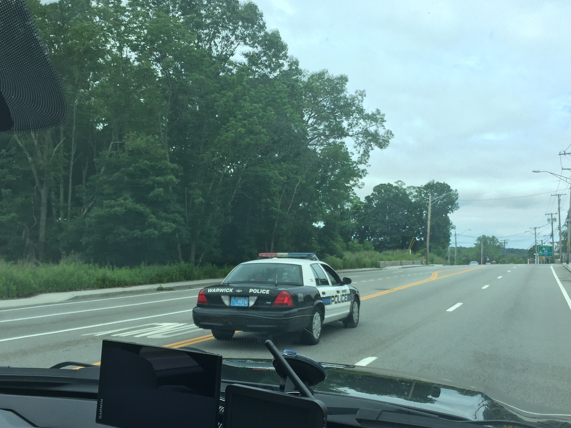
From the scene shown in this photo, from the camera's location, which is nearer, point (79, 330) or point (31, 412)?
point (31, 412)

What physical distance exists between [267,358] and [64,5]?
11.6ft

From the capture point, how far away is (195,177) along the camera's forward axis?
3832 centimetres

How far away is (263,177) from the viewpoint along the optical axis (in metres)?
40.6

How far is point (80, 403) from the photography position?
3306 mm

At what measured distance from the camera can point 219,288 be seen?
34.8 feet

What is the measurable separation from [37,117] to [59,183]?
112ft

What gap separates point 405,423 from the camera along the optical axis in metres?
2.78

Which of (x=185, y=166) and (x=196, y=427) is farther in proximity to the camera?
(x=185, y=166)

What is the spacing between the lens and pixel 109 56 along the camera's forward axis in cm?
1549

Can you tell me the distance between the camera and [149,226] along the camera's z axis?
34.0 metres

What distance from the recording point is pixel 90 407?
3200mm

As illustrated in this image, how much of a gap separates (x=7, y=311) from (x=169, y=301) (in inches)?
187

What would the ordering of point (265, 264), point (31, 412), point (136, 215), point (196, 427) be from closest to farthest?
point (196, 427) < point (31, 412) < point (265, 264) < point (136, 215)

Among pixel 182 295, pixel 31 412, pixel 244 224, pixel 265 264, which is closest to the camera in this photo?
pixel 31 412

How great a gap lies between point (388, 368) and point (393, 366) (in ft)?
0.32

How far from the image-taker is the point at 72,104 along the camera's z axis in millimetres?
3102

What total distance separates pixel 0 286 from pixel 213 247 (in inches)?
762

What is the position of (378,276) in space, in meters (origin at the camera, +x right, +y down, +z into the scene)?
(6.01, 4.07, 39.43)

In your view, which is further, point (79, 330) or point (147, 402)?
point (79, 330)

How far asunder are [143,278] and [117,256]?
663 cm

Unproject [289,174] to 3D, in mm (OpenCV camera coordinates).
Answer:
(285, -2830, 44187)

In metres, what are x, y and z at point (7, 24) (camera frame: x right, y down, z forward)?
(-1.02, -0.69, 2.29)
